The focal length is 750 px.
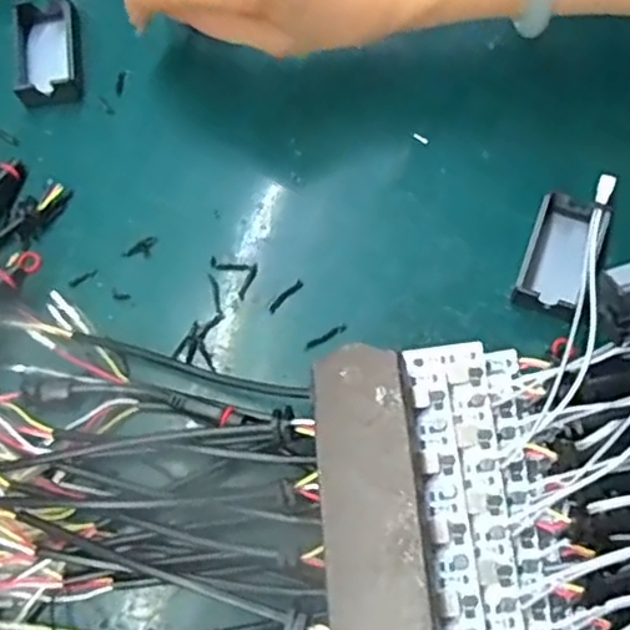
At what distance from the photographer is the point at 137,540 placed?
0.290 meters

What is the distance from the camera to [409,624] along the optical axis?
0.796ft

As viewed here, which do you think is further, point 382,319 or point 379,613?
point 382,319

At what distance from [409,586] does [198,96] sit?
25.5 cm

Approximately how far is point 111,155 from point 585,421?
0.249 metres

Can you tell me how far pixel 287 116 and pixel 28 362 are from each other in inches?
6.64

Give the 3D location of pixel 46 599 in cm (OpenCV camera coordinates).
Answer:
(-10.3, 11.0, 29.5)

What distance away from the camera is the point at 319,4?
313mm

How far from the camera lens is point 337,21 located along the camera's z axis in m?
0.321

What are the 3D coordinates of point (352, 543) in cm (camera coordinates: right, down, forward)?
(1.3, 7.8, 25.6)

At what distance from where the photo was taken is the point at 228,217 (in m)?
0.353

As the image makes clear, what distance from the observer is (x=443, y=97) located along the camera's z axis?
14.05 inches

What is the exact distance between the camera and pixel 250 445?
0.970 feet

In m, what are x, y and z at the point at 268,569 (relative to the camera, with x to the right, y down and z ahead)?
(-0.017, 0.093, 0.277)

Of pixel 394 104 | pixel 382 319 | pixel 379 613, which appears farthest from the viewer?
pixel 394 104

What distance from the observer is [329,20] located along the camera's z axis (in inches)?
12.61

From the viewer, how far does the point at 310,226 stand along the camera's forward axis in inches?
13.61

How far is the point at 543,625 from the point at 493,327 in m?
0.119

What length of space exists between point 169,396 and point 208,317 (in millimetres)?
39

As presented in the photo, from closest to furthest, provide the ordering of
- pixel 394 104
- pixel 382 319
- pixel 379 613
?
pixel 379 613, pixel 382 319, pixel 394 104

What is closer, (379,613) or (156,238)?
(379,613)

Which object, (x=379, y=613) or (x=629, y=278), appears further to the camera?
(x=629, y=278)

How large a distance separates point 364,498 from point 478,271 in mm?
123
